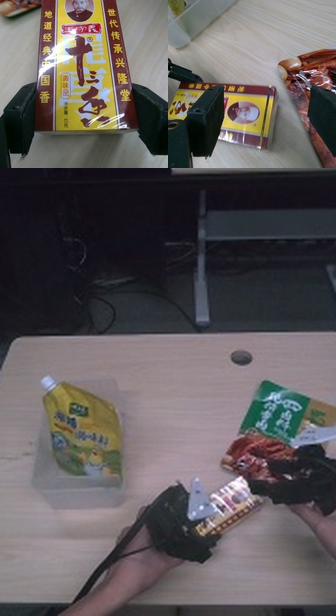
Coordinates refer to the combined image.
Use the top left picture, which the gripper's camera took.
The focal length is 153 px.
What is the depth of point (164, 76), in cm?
12.3
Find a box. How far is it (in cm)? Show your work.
Position in the image: (84, 70)
Edge pixels: (38, 67), (128, 67)
Apparent span = 128 - 38 = 90 px
Actual span ≈ 5.1 cm
Depth = focal length · actual span / apparent span = 153 · 5.1 / 90 = 8.7 cm
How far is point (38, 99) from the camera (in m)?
0.08
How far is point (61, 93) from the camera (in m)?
0.08
